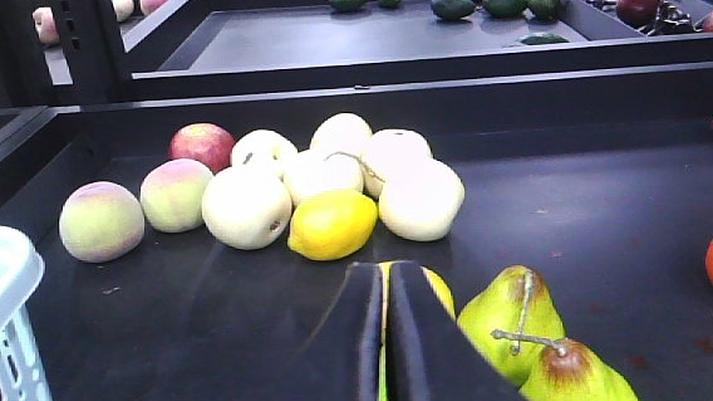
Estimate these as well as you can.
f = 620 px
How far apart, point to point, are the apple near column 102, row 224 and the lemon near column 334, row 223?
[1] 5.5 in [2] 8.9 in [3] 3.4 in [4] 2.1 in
2
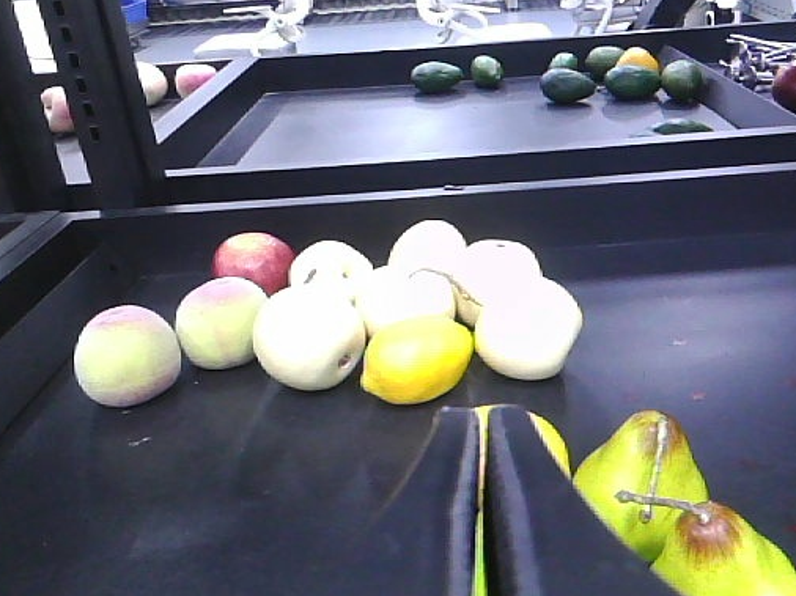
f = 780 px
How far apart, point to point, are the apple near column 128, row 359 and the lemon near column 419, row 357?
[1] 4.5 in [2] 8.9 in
2
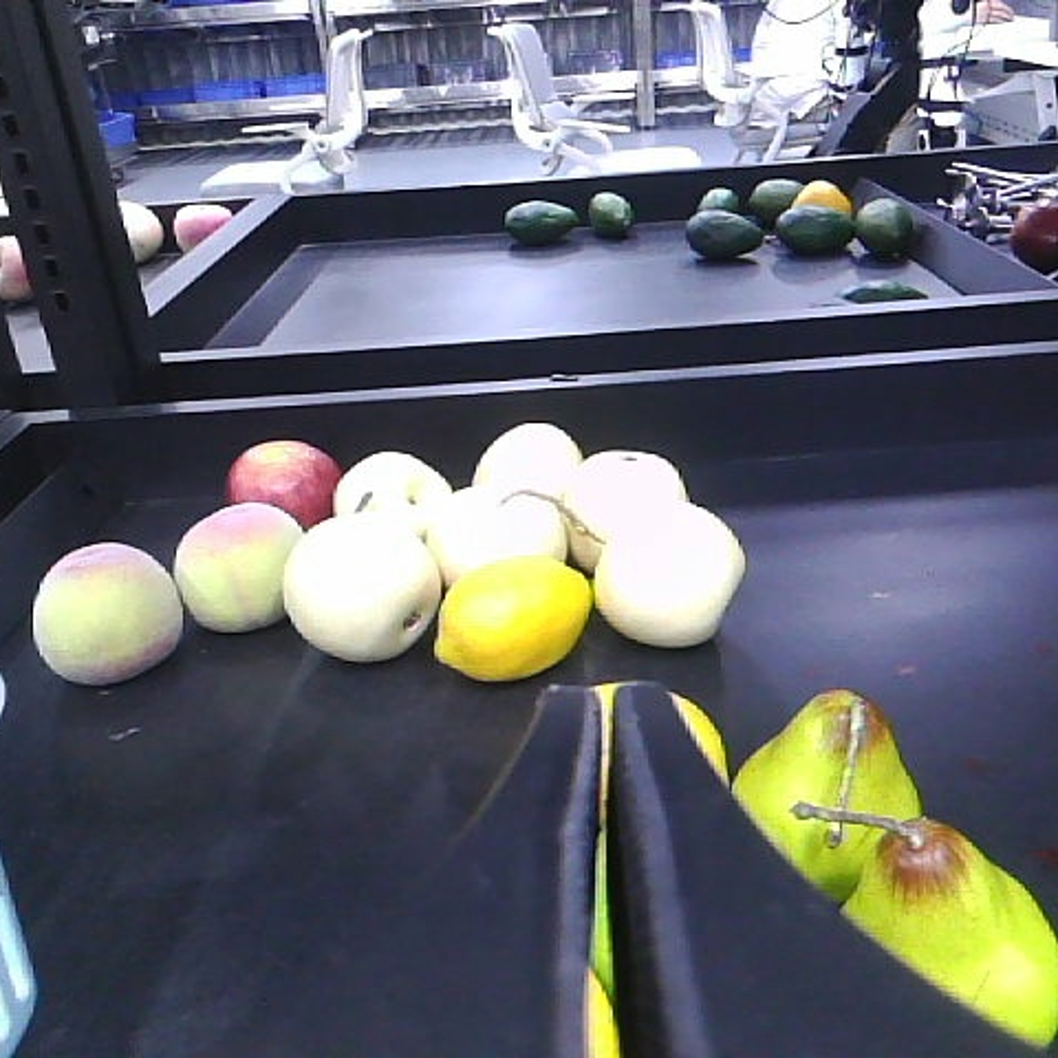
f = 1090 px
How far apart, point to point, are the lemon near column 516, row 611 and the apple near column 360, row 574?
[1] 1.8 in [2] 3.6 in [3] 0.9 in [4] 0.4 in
2
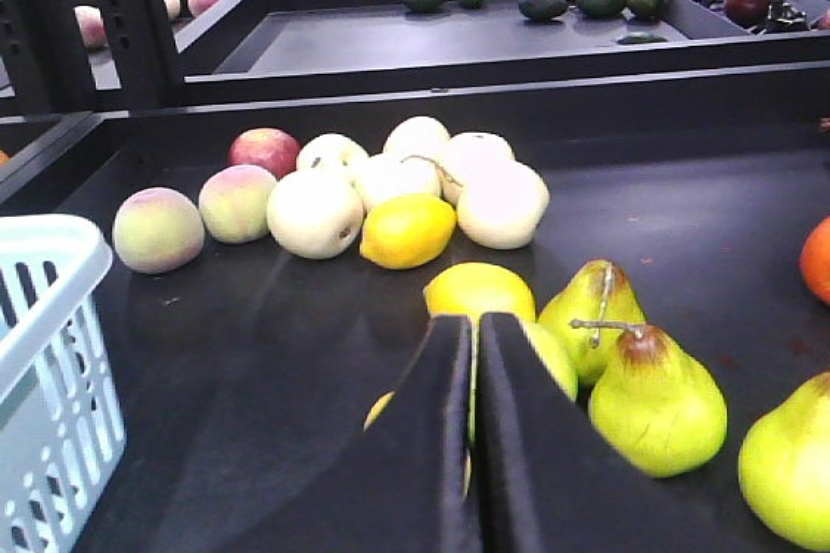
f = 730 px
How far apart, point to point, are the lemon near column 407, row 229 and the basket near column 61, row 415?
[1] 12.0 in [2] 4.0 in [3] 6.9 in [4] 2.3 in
1
